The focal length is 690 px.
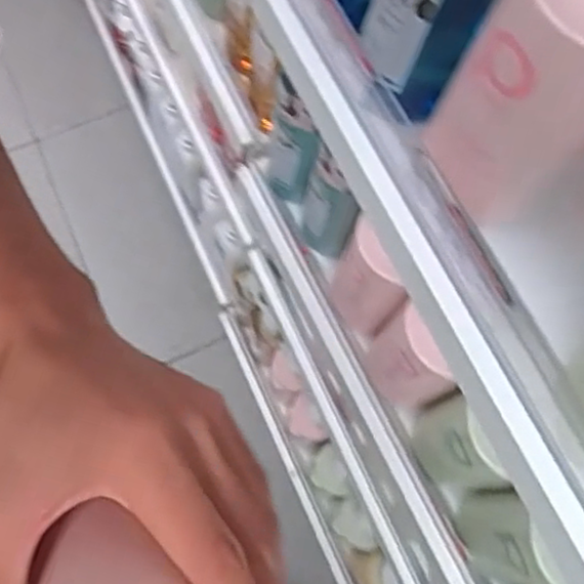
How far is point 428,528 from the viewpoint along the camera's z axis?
681 millimetres

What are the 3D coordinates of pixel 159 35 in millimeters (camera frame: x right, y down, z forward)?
(-229, -442, 1140)

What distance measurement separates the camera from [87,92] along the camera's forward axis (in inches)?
60.83

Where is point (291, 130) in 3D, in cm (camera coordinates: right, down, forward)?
(-0.1, -14.6, 61.1)

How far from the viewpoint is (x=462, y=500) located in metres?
0.669

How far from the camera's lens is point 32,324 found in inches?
10.65

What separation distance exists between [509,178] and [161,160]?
41.12 inches

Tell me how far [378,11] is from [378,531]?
831 millimetres

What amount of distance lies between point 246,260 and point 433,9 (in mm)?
802

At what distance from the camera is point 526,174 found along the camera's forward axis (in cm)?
37.2

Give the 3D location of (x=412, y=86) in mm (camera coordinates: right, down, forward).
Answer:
(77, -131, 433)

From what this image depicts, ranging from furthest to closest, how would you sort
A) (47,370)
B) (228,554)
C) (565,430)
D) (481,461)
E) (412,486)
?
(412,486) > (481,461) > (565,430) > (47,370) > (228,554)

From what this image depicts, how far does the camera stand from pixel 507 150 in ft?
1.133

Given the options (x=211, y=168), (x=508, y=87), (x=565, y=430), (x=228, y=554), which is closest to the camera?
(x=228, y=554)

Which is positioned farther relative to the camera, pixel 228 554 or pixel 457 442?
pixel 457 442

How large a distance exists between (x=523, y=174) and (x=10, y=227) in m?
0.262

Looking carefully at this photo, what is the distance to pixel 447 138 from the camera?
387 mm

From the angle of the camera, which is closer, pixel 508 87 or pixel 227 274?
pixel 508 87

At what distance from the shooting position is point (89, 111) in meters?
1.561

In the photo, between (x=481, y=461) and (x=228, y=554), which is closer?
(x=228, y=554)

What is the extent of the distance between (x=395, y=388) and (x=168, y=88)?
73.1 cm

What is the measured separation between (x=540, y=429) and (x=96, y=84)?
1392 mm

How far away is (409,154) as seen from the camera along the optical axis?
41.1 centimetres
